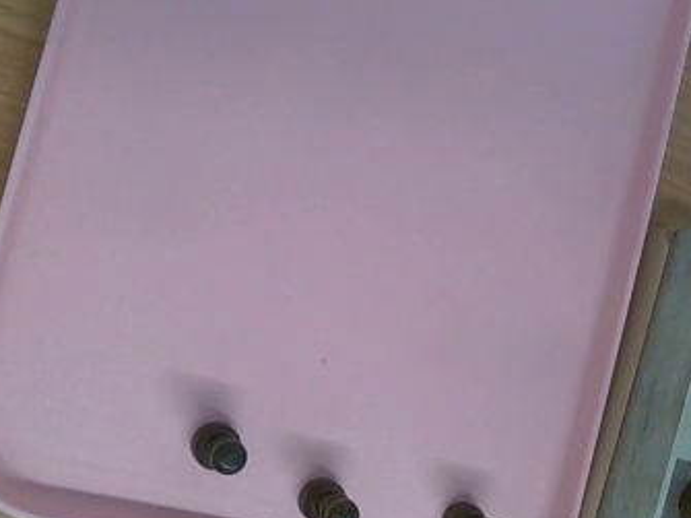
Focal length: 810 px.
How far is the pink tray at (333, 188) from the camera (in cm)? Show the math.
Actual size ≈ 22.1 cm
Edges: (31, 102), (643, 240)
Size in the image = √((643 - 31)² + (240 - 102)²) = 627 px
Distance from the camera = focal length × actual size / size in the image = 810 × 22.1 / 627 = 28.6 cm
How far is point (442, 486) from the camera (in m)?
0.294
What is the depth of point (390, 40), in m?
0.282
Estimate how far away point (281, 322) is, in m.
0.274
